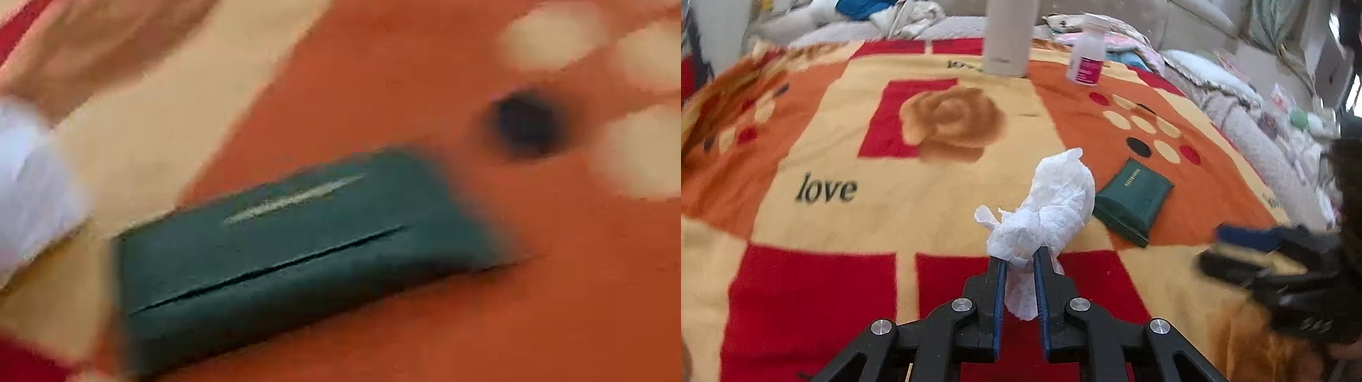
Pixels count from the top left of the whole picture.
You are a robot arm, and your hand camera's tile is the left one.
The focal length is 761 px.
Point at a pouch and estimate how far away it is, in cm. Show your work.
Position in the image: (296, 242)
Edges: (115, 314), (460, 198)
Size in pixels = sqrt((460 - 115)^2 + (314 - 198)^2) = 364 px
Actual size ≈ 8.6 cm
Depth = focal length * actual size / size in pixels = 761 * 8.6 / 364 = 18.0 cm
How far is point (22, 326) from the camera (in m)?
0.189
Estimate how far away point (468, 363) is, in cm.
15.7
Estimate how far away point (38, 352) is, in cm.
18.2
